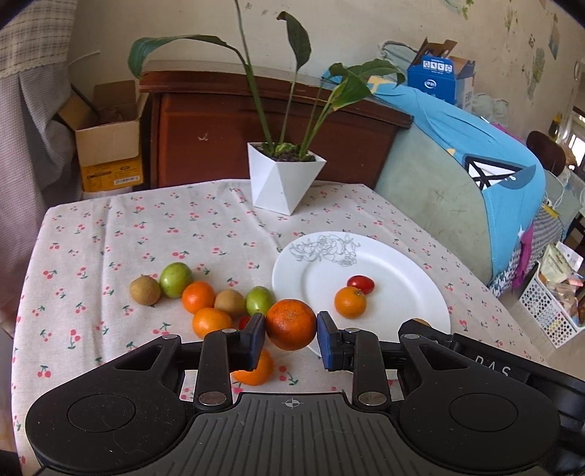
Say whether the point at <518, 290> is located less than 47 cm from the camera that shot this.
no

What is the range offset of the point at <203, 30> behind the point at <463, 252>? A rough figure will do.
8 cm

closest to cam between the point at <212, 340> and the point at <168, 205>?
the point at <212, 340>

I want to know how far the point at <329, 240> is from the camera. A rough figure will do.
33 cm

